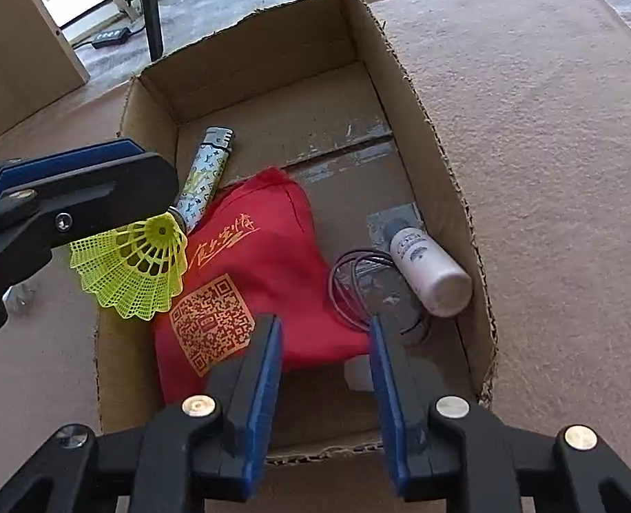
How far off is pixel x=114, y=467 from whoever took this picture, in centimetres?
6.9

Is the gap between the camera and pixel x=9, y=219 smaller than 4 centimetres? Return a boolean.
False

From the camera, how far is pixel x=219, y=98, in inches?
11.9

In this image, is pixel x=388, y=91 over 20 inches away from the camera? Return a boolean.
False

